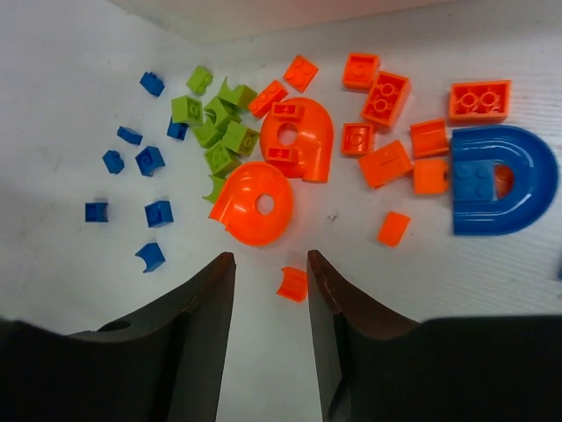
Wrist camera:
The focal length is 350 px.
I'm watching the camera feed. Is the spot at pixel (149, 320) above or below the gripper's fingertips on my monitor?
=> Below.
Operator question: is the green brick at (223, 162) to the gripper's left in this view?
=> Yes.
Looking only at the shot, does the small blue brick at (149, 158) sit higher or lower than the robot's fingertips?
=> Higher.
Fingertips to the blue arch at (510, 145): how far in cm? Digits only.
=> 11.2
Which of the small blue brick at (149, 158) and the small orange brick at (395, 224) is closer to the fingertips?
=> small orange brick
